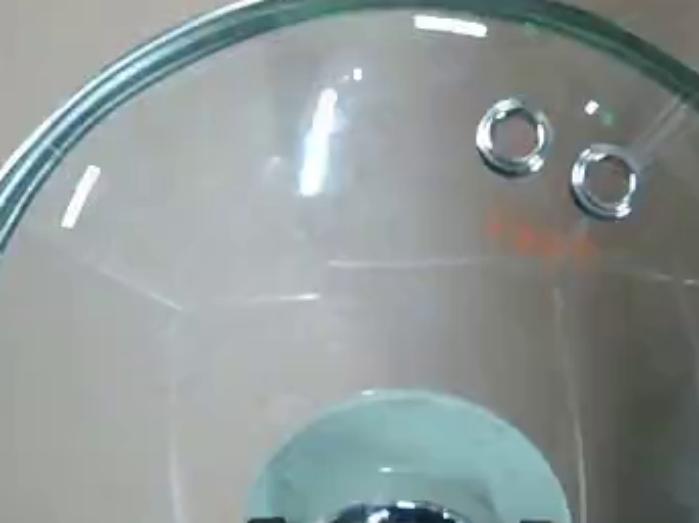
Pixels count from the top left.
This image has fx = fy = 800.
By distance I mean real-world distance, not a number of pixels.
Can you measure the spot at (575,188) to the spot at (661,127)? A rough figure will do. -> Between the spot at (575,188) and the spot at (661,127), the distance is 36 mm.
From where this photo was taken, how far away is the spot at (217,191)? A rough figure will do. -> The spot at (217,191) sits 241 mm from the camera.
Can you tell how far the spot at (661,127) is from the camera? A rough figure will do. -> The photo places the spot at (661,127) at a depth of 216 mm.
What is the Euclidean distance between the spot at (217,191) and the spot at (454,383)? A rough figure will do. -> The Euclidean distance from the spot at (217,191) to the spot at (454,383) measures 124 mm.
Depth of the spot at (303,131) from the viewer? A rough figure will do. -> Measured from the camera, the spot at (303,131) is 232 mm away.
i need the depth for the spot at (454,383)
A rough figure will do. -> The spot at (454,383) lies at roughly 308 mm from the camera.
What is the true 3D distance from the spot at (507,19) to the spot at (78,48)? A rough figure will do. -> The estimated distance from the spot at (78,48) to the spot at (507,19) is 252 mm.
